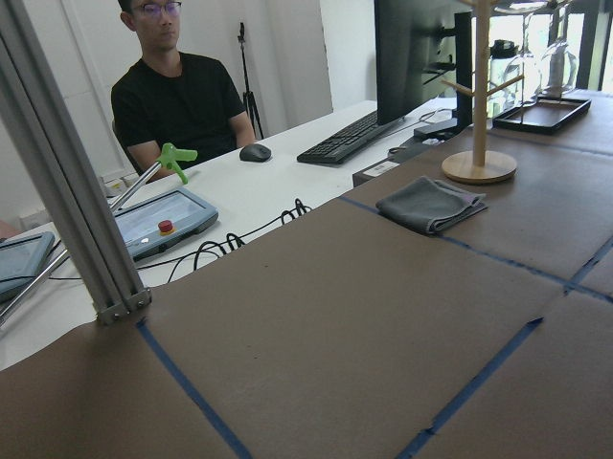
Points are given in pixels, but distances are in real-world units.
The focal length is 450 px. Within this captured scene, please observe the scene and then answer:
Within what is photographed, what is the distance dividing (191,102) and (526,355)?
144.5cm

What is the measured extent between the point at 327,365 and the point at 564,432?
21.7cm

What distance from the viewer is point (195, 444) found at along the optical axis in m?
0.41

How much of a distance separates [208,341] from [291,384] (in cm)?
12.6

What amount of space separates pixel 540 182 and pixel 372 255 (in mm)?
338

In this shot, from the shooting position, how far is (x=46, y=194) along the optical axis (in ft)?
1.56

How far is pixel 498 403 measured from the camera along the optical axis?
15.62 inches

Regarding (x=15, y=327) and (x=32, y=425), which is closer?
(x=32, y=425)

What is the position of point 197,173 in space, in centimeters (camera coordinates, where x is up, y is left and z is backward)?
(17.1, 31.8, -129.9)

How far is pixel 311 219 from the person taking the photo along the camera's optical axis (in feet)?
2.44

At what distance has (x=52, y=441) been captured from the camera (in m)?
0.43

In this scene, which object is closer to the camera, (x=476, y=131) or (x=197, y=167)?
(x=476, y=131)

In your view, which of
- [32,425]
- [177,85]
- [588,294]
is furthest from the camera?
[177,85]

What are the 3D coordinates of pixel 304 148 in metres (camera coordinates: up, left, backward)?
(0.255, 0.009, -1.358)

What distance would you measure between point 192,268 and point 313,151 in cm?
54.8

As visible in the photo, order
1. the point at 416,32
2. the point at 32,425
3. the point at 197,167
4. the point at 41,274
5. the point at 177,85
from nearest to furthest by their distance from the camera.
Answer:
1. the point at 32,425
2. the point at 41,274
3. the point at 416,32
4. the point at 197,167
5. the point at 177,85

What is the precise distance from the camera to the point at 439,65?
1123 millimetres

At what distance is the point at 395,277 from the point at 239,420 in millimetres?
264

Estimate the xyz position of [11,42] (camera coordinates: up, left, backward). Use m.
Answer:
(0.177, 0.274, -0.411)

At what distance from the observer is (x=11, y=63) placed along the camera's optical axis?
416 mm

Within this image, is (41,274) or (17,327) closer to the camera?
(17,327)

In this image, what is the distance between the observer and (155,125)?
155.7 cm

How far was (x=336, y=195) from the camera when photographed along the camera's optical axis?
104.7 cm
